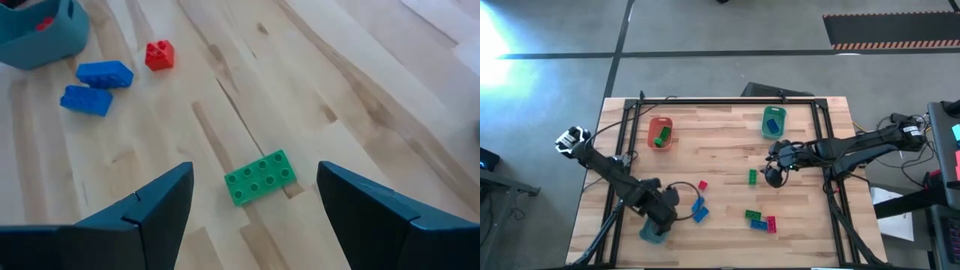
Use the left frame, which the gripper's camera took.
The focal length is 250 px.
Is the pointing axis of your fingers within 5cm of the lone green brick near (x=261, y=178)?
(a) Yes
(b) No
(b)
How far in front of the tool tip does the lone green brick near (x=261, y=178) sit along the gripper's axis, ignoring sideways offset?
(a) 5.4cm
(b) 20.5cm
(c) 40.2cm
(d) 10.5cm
(d)
